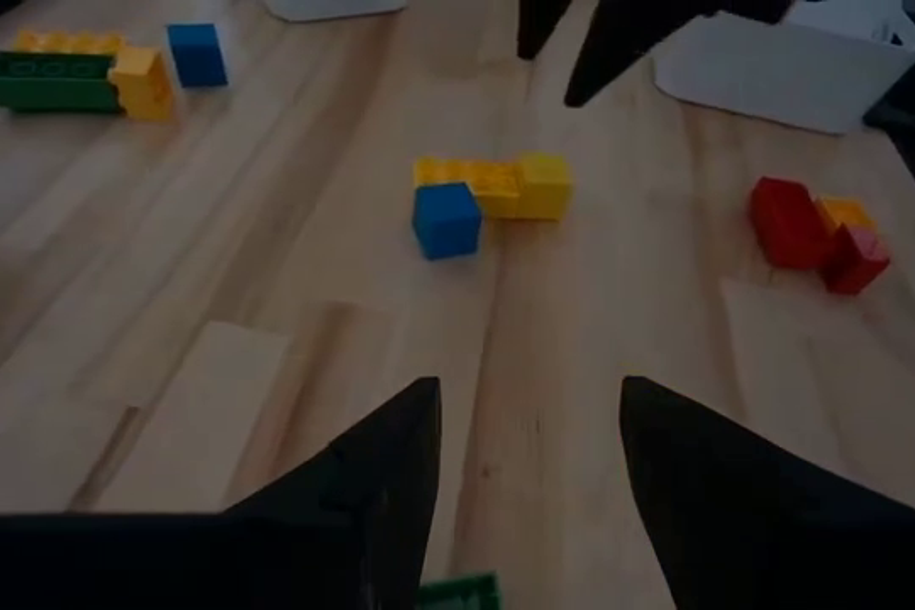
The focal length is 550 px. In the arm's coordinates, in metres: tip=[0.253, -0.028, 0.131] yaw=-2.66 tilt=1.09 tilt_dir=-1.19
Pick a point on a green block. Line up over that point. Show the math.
Green block: pixel (38, 82)
Going straight down, the gripper lands at: (452, 584)
Gap right in the image ≈ -0.261 m
Gap up in the image ≈ 0.256 m
Image right, in the arm's axes = (cos(yaw), sin(yaw)) = (cos(-2.66), sin(-2.66)) = (-0.886, -0.463)
Image up, in the arm's axes = (-sin(yaw), cos(yaw)) = (0.463, -0.886)
Move = gap right × image right + gap up × image up = -0.261 × (-0.886, -0.463) + 0.256 × (0.463, -0.886) = (0.350, -0.106) m
Target = tip + move = (0.253, -0.028) + (0.350, -0.106) = (0.603, -0.134) m
Length of the move = √(0.350² + (-0.106)²) = 0.366 m
Lined up already (within 0.02 m)? 0.366 ≥ 0.02, so no
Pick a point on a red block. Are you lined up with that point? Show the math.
Red block: pixel (788, 221)
Going straight down, the gripper lands at: (452, 584)
Gap right in the image ≈ 0.205 m
Gap up in the image ≈ 0.217 m
Image right, in the arm's axes = (cos(yaw), sin(yaw)) = (cos(-2.66), sin(-2.66)) = (-0.886, -0.463)
Image up, in the arm's axes = (-sin(yaw), cos(yaw)) = (0.463, -0.886)
Move = gap right × image right + gap up × image up = 0.205 × (-0.886, -0.463) + 0.217 × (0.463, -0.886) = (-0.081, -0.287) m
Target = tip + move = (0.253, -0.028) + (-0.081, -0.287) = (0.172, -0.315) m
Length of the move = √((-0.081)² + (-0.287)²) = 0.298 m
Lined up (within 0.02 m)? 0.298 ≥ 0.02, so no
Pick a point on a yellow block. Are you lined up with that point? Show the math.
Yellow block: pixel (543, 168)
Going straight down, the gripper lands at: (452, 584)
Gap right in the image ≈ 0.042 m
Gap up in the image ≈ 0.226 m
Image right, in the arm's axes = (cos(yaw), sin(yaw)) = (cos(-2.66), sin(-2.66)) = (-0.886, -0.463)
Image up, in the arm's axes = (-sin(yaw), cos(yaw)) = (0.463, -0.886)
Move = gap right × image right + gap up × image up = 0.042 × (-0.886, -0.463) + 0.226 × (0.463, -0.886) = (0.067, -0.220) m
Target = tip + move = (0.253, -0.028) + (0.067, -0.220) = (0.320, -0.248) m
Length of the move = √(0.067² + (-0.220)²) = 0.230 m
Lined up (within 0.02 m)? 0.230 ≥ 0.02, so no
